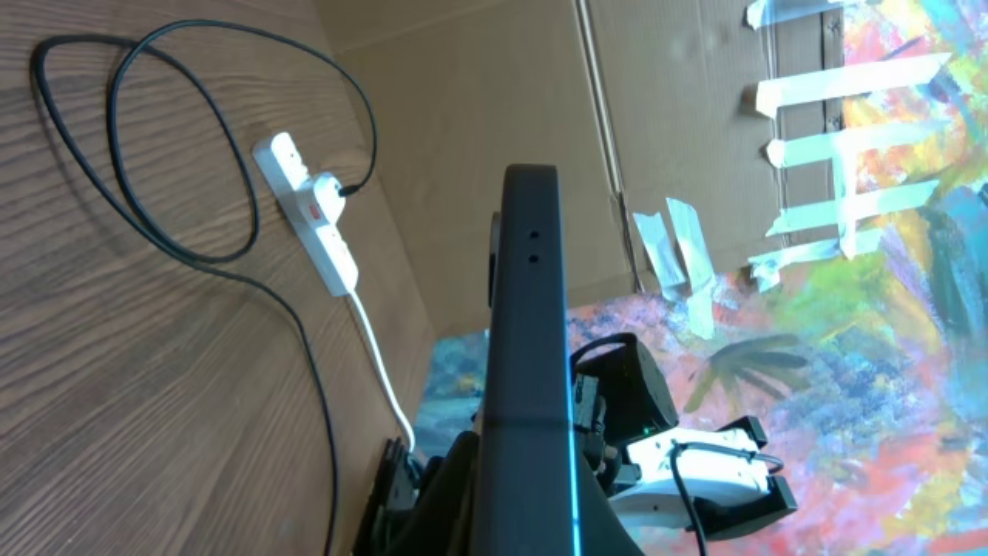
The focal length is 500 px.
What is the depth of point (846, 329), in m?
1.113
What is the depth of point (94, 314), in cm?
30.9
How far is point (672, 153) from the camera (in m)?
0.962
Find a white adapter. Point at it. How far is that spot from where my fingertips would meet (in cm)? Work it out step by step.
Where the fingertips would meet: at (490, 456), depth ≈ 9.5 cm
White adapter: at (306, 193), depth ≈ 55.7 cm
Ahead = object depth - fingertip depth = 55.7 - 9.5 = 46.2 cm
Right of the fingertips ≈ -20.9 cm
Down from the fingertips ≈ -12.9 cm
Straight-line distance = √(ahead² + right² + down²) = √(46.2² + (-20.9)² + (-12.9)²) = 52.3 cm
